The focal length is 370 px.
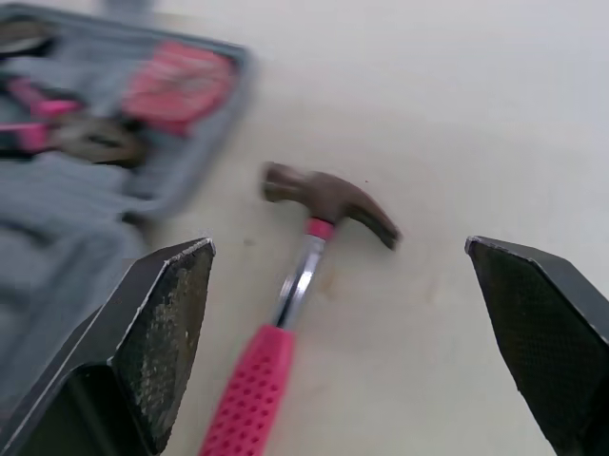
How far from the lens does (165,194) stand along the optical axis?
0.173 m

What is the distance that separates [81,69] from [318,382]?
22.7 centimetres

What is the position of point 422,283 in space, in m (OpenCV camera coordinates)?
(0.050, 0.024, 0.160)

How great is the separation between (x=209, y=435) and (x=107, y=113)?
6.80 inches

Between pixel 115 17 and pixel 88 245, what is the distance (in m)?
0.157

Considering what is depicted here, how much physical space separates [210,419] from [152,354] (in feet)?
0.317

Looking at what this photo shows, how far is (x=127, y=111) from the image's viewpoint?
7.67 inches

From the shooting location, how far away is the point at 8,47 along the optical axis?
23.1 centimetres

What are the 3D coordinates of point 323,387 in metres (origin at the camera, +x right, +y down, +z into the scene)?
(0.006, 0.062, 0.144)

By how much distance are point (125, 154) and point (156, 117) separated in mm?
25

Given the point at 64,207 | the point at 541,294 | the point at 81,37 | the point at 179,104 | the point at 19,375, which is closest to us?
the point at 541,294

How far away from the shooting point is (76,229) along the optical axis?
16.4 centimetres

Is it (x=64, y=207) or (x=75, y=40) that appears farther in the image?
(x=75, y=40)

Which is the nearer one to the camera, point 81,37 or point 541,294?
point 541,294

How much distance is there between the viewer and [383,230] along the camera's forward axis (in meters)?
0.169

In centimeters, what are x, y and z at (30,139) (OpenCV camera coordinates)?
(-14.3, -4.6, 19.0)

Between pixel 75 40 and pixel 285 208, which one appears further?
pixel 75 40

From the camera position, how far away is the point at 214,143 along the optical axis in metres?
0.194

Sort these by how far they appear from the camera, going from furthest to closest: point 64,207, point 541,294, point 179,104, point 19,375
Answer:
point 179,104
point 64,207
point 19,375
point 541,294

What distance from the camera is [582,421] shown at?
0.198 feet

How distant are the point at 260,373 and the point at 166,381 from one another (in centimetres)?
8.4

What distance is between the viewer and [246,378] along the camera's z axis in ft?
0.472

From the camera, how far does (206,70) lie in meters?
0.206
